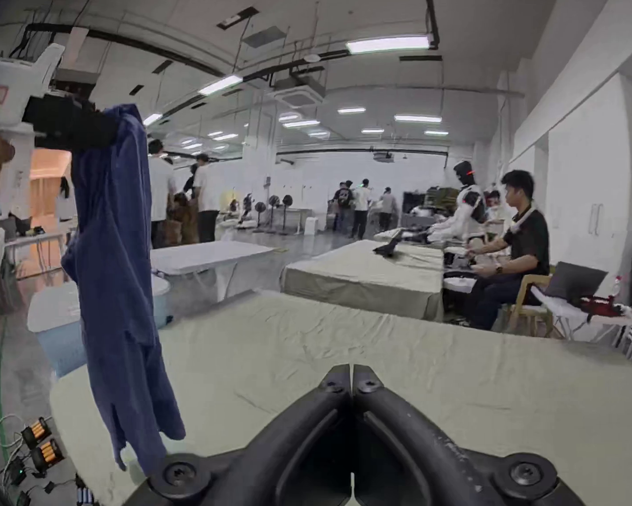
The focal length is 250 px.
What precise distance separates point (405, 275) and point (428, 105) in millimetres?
6777

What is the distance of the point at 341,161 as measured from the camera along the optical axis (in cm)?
792.8

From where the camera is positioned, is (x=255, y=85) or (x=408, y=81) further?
(x=255, y=85)

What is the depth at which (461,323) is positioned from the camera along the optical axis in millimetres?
1810

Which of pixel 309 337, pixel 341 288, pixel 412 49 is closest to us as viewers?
pixel 309 337

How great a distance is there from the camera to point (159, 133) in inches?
334.59

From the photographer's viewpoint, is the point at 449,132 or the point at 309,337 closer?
the point at 309,337

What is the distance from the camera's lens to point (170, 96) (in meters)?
6.052

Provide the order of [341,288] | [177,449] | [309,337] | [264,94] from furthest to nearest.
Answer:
[264,94] > [341,288] > [309,337] > [177,449]

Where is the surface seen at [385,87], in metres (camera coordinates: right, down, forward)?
(1.646, -4.340, 5.481)

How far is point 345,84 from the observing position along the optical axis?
6303mm

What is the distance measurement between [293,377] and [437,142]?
841.3cm

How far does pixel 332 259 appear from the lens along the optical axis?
217.1 centimetres

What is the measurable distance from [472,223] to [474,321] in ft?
3.387

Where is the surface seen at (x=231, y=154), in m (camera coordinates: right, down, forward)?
(-3.259, -3.675, 8.792)

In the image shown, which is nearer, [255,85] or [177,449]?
[177,449]

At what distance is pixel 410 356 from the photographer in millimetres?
763

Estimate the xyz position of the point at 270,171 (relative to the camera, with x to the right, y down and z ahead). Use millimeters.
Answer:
(-1597, -2734, 8214)

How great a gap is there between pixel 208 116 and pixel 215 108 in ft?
1.515

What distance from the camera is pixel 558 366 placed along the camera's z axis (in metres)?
0.553

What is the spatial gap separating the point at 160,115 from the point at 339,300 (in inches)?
312.97

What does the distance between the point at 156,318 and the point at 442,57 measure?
753.4 centimetres

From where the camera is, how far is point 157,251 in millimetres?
1144
